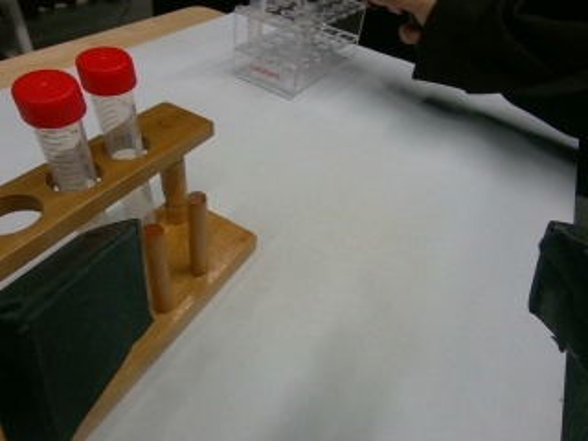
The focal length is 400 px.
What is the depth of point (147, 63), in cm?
44.6
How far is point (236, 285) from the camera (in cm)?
24.8
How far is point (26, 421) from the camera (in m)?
0.060
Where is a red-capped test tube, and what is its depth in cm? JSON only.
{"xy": [45, 90], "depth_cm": 13.4}
